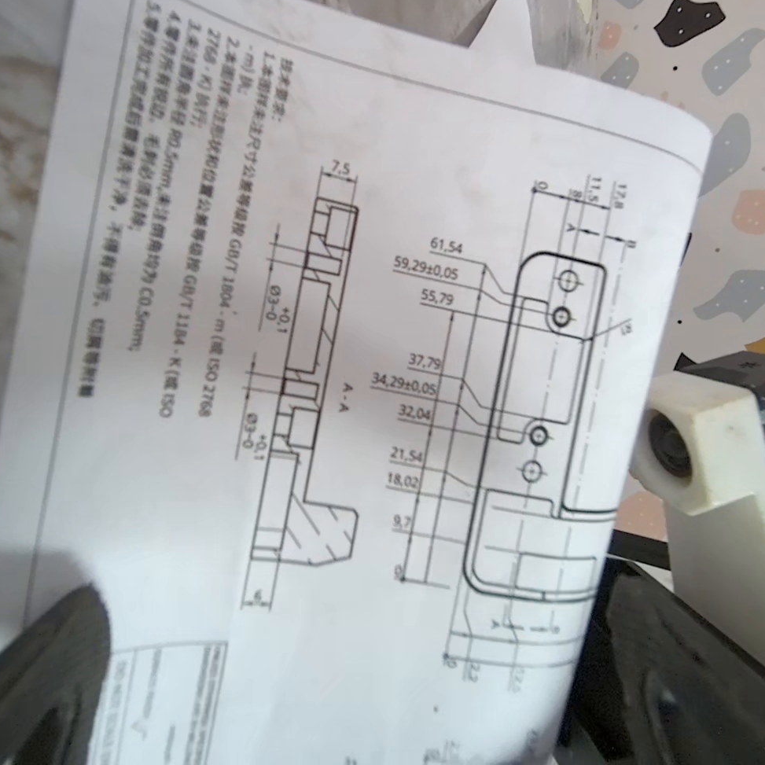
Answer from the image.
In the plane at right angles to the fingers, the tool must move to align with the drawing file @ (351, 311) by 0.1 cm to the left and 4.0 cm up.
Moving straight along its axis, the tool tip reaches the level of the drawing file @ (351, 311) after 3.7 cm.
